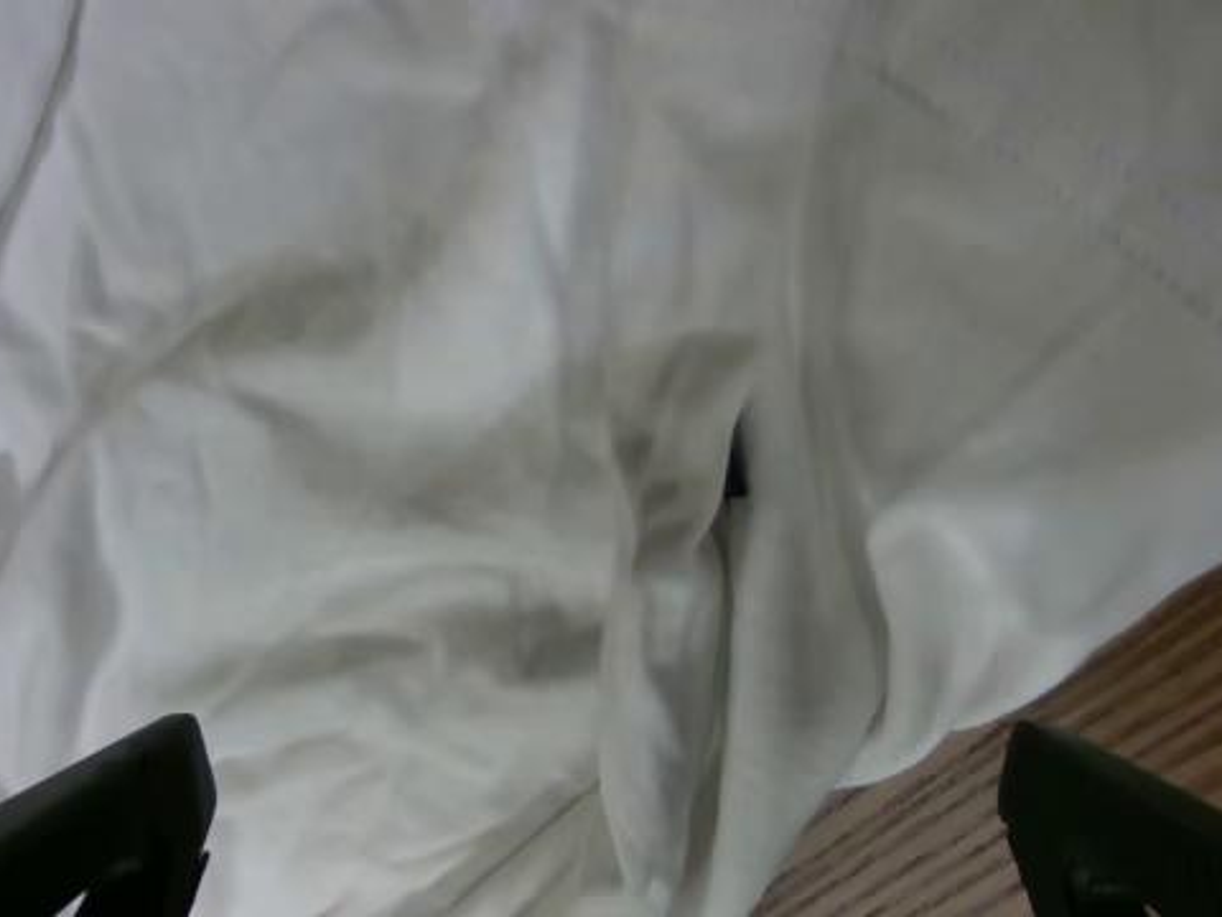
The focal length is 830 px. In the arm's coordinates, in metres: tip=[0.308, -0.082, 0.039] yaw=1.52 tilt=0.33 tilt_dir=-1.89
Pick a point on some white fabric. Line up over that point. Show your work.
White fabric: at (418, 250)
Spot straight below the gripper: (704, 596)
Offset right in the image ~ -0.054 m
Offset up in the image ~ 0.050 m
Image right, in the arm's axes = (cos(yaw), sin(yaw)) = (cos(1.52), sin(1.52)) = (0.051, 0.999)
Image up, in the arm's axes = (-sin(yaw), cos(yaw)) = (-0.999, 0.051)
Move = offset right * image right + offset up * image up = -0.054 * (0.051, 0.999) + 0.050 * (-0.999, 0.051) = (-0.053, -0.051) m
Goal = tip + move = (0.308, -0.082) + (-0.053, -0.051) = (0.255, -0.133) m
Distance to move = sqrt((-0.053)**2 + (-0.051)**2) = 0.074 m
Lined up to begin with (within 0.02 m)? 0.074 >= 0.02, so no
